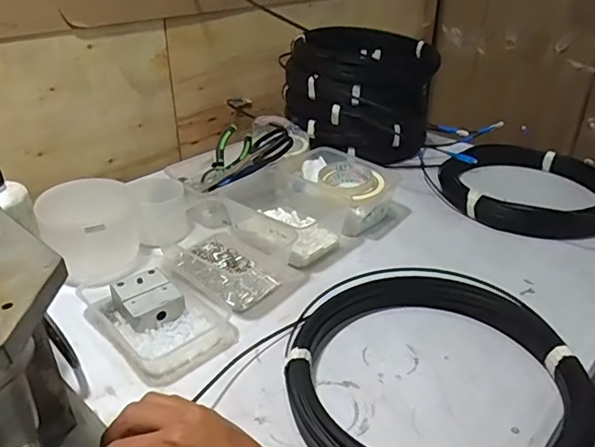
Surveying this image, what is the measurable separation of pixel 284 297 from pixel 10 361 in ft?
1.30

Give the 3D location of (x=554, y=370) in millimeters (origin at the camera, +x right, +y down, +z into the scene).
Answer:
(255, 145, 498)

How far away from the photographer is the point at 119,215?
678 millimetres

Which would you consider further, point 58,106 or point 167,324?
point 58,106

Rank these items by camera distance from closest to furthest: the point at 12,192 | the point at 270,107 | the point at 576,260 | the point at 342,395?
the point at 342,395, the point at 12,192, the point at 576,260, the point at 270,107

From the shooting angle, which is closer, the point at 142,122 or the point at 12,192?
the point at 12,192

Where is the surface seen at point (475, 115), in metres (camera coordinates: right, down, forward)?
(0.559, -0.338, 1.572)

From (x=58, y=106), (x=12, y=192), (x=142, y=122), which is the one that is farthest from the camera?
(x=142, y=122)

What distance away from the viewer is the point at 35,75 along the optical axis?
84.2cm

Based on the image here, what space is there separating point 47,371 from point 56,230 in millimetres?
243

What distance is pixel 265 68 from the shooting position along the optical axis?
1.24m

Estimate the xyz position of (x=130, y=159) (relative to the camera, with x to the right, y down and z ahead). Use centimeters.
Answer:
(-34.4, -13.1, 103.3)

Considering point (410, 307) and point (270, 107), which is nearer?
point (410, 307)

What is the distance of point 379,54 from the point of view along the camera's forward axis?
1047mm

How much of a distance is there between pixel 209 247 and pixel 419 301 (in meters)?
0.30

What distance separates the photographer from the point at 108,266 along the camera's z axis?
0.65 m

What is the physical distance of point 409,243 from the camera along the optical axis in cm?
72.9

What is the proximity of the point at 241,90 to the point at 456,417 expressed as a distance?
987 mm

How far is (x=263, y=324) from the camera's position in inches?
23.40

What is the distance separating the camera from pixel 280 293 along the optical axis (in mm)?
643

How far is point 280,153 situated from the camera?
2.556ft

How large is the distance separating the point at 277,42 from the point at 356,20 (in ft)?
1.36

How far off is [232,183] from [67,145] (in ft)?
1.15
